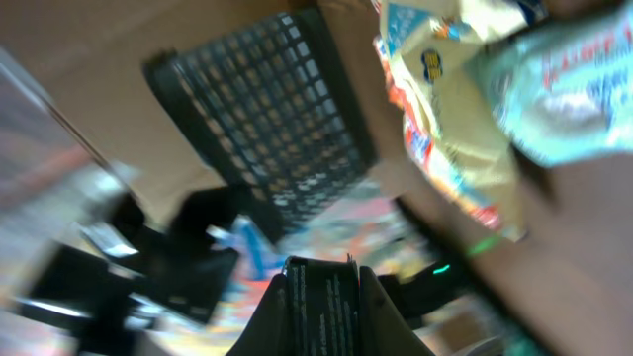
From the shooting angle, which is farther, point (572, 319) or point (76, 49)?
point (76, 49)

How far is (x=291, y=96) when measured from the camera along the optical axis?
0.53 metres

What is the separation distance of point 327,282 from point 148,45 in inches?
33.58

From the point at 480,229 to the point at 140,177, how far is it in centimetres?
84.7

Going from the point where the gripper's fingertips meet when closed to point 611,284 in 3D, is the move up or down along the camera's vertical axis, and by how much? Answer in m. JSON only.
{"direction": "down", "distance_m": 0.040}

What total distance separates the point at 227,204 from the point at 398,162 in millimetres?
317

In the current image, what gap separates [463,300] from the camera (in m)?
0.48

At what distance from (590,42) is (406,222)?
53.0 centimetres

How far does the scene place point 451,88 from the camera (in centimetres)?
17.8

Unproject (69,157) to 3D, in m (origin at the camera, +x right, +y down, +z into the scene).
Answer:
(-0.628, -0.049, 0.818)

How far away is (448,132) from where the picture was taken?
0.19m

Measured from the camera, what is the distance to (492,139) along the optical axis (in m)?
0.20

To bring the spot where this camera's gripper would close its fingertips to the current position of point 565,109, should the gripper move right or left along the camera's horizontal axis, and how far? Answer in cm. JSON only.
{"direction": "right", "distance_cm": 11.0}

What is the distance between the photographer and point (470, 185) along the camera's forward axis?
213 millimetres

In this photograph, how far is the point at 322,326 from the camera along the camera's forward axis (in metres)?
0.07

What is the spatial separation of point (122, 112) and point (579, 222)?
90.3 cm

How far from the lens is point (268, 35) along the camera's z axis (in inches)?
19.18

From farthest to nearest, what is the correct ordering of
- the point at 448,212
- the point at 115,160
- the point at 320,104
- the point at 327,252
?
the point at 327,252 > the point at 115,160 > the point at 320,104 > the point at 448,212

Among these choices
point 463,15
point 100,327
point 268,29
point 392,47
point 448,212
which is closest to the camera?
point 463,15

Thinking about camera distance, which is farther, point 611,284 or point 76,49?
point 76,49

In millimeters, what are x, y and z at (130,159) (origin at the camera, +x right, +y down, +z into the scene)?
(-492, -45, 856)

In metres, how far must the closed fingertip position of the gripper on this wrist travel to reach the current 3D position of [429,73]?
0.13

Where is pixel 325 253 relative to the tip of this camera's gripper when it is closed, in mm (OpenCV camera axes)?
(45, 250, 1092)

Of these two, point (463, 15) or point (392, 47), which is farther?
point (392, 47)

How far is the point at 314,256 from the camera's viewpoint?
1.17 metres

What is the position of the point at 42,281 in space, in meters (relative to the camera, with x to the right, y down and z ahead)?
(-0.246, 0.095, 0.288)

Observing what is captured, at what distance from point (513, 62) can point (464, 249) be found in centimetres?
35.9
